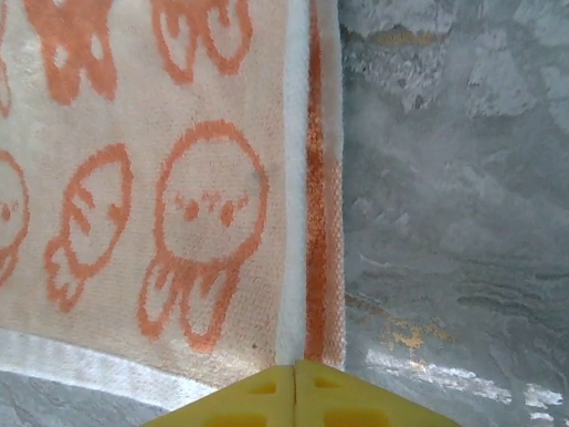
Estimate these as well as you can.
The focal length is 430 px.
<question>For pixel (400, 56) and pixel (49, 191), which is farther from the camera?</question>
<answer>Pixel (49, 191) is farther.</answer>
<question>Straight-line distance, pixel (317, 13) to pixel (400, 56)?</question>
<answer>27 millimeters or so.</answer>
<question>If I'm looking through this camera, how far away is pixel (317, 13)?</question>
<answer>The camera is 119 millimeters from pixel (317, 13).</answer>
